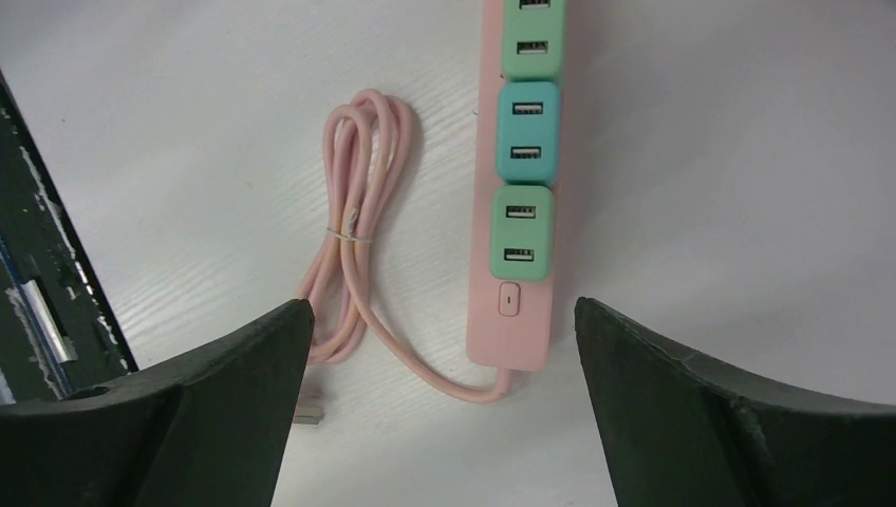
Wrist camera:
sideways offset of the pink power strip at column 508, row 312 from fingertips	3.5 centimeters to the right
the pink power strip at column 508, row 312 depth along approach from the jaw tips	4.6 centimeters
